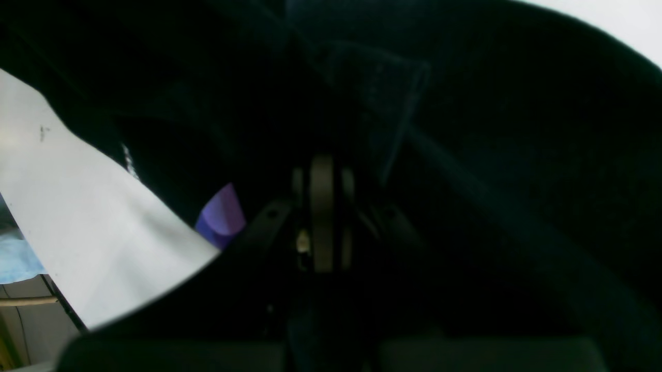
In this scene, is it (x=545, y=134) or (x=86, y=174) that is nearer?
(x=545, y=134)

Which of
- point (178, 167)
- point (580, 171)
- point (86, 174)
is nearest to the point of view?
point (580, 171)

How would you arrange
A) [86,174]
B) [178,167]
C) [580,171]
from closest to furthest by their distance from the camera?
[580,171]
[178,167]
[86,174]

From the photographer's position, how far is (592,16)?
9.7 cm

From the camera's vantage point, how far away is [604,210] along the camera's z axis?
92 millimetres

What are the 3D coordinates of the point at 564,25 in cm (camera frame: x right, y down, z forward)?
(7.9, -5.5, 9.5)

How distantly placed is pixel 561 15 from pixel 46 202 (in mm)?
354

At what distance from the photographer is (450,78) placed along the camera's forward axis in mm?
108

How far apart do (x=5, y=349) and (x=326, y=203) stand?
2.744 meters

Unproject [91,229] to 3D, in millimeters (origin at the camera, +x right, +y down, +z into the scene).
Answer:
(-177, 32, 208)

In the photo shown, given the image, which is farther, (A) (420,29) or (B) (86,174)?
(B) (86,174)

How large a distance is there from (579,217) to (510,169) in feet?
0.087

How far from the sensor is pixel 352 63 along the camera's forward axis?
11.6cm

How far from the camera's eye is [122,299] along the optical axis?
0.192m

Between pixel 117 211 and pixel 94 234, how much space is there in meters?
0.032

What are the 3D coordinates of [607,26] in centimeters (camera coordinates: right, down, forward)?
(9.5, -5.5, 9.6)

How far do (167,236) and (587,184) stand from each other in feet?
0.681

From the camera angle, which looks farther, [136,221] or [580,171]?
[136,221]

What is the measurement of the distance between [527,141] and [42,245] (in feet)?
1.145

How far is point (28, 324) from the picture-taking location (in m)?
1.587

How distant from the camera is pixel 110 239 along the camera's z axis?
199 millimetres

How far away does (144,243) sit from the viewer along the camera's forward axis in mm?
184

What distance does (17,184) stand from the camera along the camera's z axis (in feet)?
0.843
